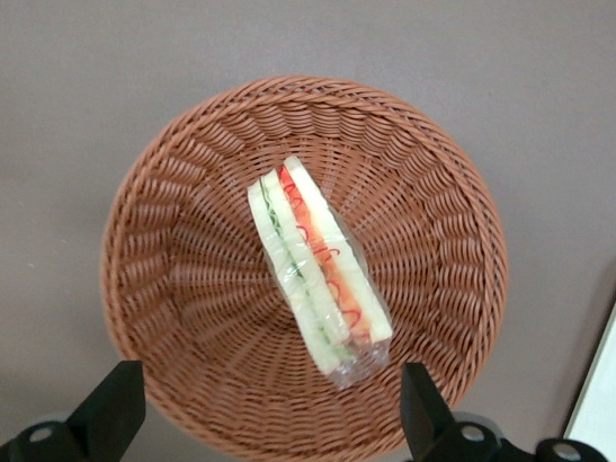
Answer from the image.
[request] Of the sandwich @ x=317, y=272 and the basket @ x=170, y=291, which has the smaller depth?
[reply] The sandwich
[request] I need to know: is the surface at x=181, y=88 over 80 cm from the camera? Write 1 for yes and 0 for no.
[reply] 0
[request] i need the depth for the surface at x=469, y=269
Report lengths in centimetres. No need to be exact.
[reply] 32 cm
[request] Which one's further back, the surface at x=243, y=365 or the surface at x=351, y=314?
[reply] The surface at x=243, y=365
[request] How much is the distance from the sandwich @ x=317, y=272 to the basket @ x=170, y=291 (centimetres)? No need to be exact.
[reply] 15 cm
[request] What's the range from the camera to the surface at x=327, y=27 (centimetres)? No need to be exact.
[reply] 34 cm
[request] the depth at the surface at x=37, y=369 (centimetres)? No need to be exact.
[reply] 38 cm
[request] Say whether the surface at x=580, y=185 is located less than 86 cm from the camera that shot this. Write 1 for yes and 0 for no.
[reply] 1
